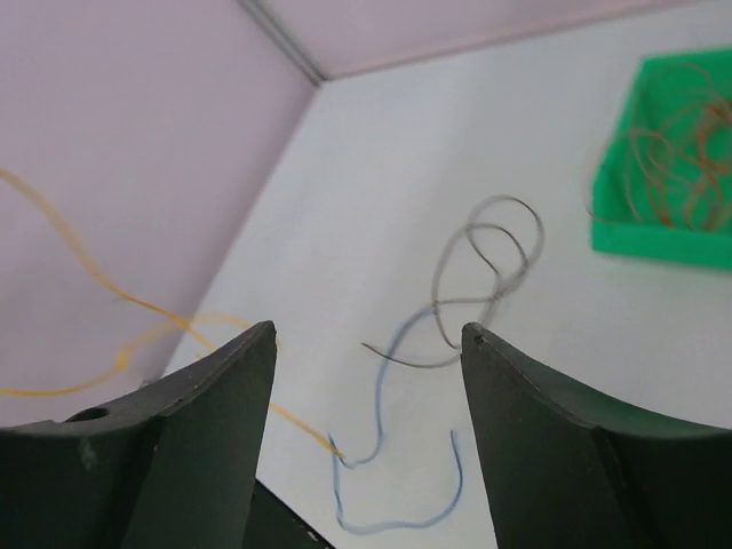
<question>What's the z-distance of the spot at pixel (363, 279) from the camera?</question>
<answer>Roughly 61.7cm from the viewpoint.</answer>
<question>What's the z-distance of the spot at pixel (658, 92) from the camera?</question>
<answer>Roughly 40.5cm from the viewpoint.</answer>
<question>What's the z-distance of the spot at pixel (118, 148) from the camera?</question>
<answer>Roughly 75.9cm from the viewpoint.</answer>
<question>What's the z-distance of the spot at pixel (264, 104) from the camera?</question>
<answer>Roughly 93.3cm from the viewpoint.</answer>
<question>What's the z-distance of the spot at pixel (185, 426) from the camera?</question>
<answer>Roughly 7.8cm from the viewpoint.</answer>
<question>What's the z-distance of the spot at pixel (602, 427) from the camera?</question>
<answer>Roughly 6.2cm from the viewpoint.</answer>
